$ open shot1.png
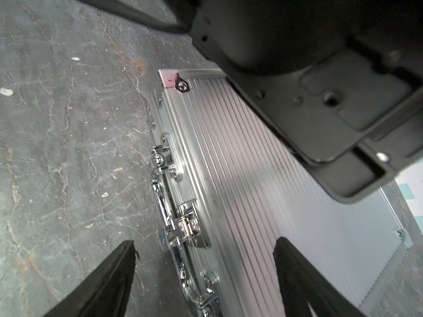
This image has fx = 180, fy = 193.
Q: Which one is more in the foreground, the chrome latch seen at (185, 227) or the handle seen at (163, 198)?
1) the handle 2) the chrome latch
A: 2
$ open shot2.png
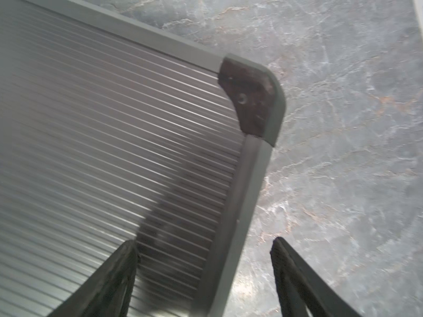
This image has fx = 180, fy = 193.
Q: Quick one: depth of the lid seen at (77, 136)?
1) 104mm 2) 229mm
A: 1
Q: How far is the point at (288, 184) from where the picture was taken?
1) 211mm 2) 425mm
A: 1
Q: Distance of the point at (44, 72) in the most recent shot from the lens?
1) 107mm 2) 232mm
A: 1
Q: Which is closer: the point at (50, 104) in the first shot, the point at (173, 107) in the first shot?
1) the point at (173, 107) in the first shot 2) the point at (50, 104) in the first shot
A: 1
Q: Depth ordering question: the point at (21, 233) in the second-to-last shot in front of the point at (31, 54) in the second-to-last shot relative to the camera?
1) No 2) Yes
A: 2
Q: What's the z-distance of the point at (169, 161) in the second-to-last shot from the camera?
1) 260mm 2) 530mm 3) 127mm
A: 3
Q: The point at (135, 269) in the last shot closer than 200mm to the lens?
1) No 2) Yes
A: 2
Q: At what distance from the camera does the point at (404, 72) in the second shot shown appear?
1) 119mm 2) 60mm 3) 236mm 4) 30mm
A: 3
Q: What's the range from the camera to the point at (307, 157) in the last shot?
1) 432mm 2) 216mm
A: 2
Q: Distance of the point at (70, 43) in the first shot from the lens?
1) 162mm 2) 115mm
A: 1
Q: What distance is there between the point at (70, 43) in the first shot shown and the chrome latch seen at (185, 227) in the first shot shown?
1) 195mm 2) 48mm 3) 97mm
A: 1
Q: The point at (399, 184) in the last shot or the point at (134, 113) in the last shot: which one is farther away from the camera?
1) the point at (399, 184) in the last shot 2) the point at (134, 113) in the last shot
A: 1
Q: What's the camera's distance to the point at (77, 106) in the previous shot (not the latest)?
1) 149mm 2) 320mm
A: 1
